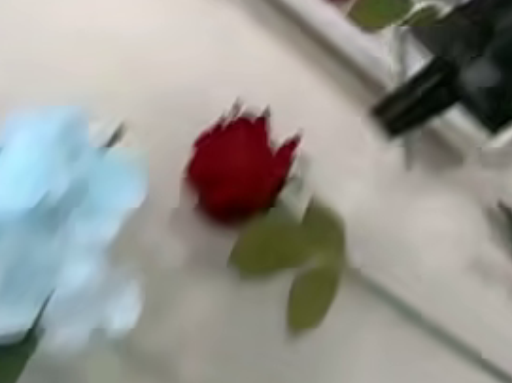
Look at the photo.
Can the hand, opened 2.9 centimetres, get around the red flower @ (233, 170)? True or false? False
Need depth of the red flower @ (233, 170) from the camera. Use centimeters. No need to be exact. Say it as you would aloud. Forty-nine centimetres
